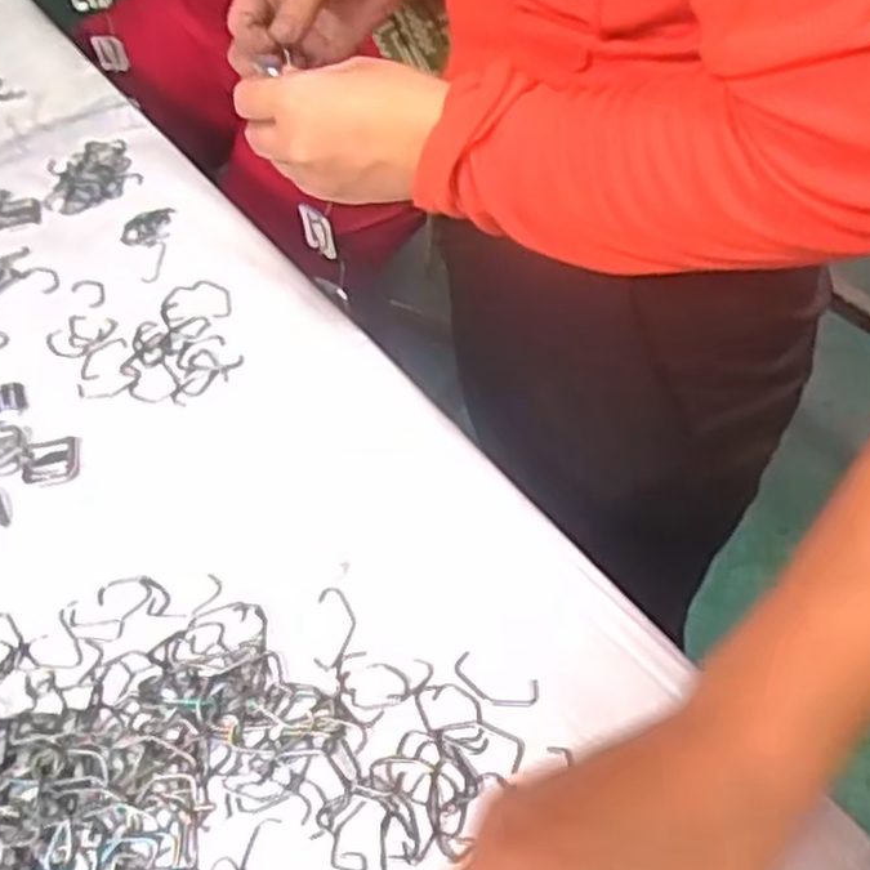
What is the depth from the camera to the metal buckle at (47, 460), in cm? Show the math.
Opposite edges: (21, 464), (80, 464)
True size across the view ~ 3.4 cm
Size in the image = 80 - 21 = 59 px
Focal length ~ 940 px
Depth = focal length * true size / size in the image = 940 * 3.4 / 59 = 54.2 cm
